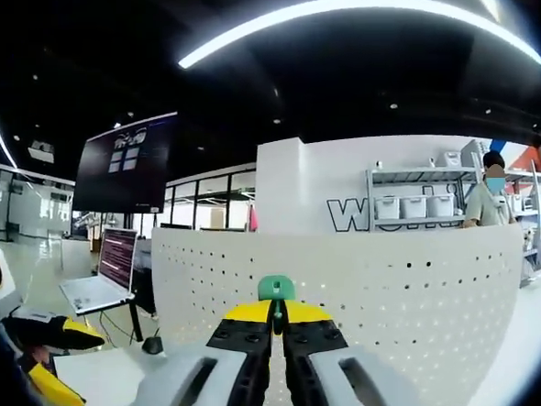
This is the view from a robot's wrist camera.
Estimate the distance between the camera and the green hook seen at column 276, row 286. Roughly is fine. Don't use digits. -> Five inches
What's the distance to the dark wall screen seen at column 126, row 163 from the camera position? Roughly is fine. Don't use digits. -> Twenty-one inches
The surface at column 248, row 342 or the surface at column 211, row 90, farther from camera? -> The surface at column 211, row 90
